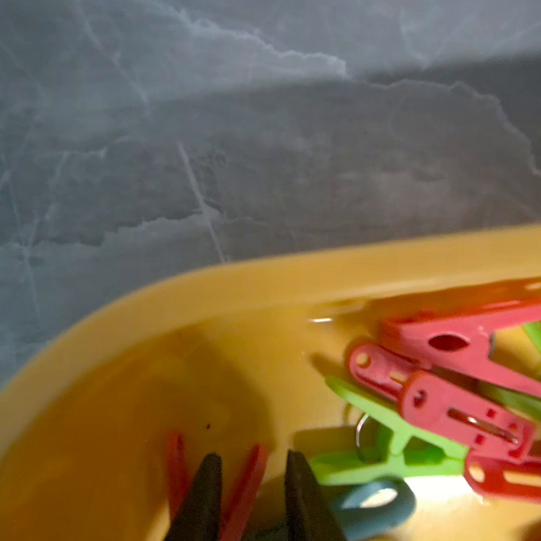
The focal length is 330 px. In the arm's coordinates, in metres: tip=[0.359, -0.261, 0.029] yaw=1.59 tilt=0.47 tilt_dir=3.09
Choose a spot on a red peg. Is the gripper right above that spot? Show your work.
Red peg: pixel (242, 491)
Going straight down, the gripper lands at: (259, 464)
Error right in the picture ≈ -0.005 m
Error up in the picture ≈ -0.006 m
Picture right, in the arm's axes = (cos(yaw), sin(yaw)) = (cos(1.59), sin(1.59)) = (-0.019, 1.000)
Picture up, in the arm's axes = (-sin(yaw), cos(yaw)) = (-1.000, -0.019)
Move = error right × picture right + error up × picture up = -0.005 × (-0.019, 1.000) + (-0.006) × (-1.000, -0.019) = (0.006, -0.005) m
Target = tip + move = (0.359, -0.261) + (0.006, -0.005) = (0.365, -0.266) m
Length of the move = √(0.006² + (-0.005)²) = 0.008 m
Lined up (within 0.02 m)? 0.008 < 0.02, so yes
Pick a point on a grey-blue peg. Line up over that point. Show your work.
Grey-blue peg: pixel (373, 502)
Going straight down, the gripper lands at: (259, 464)
Error right in the picture ≈ 0.035 m
Error up in the picture ≈ -0.012 m
Picture right, in the arm's axes = (cos(yaw), sin(yaw)) = (cos(1.59), sin(1.59)) = (-0.019, 1.000)
Picture up, in the arm's axes = (-sin(yaw), cos(yaw)) = (-1.000, -0.019)
Move = error right × picture right + error up × picture up = 0.035 × (-0.019, 1.000) + (-0.012) × (-1.000, -0.019) = (0.011, 0.035) m
Target = tip + move = (0.359, -0.261) + (0.011, 0.035) = (0.370, -0.226) m
Length of the move = √(0.011² + 0.035²) = 0.037 m
Lined up already (within 0.02 m)? 0.037 ≥ 0.02, so no
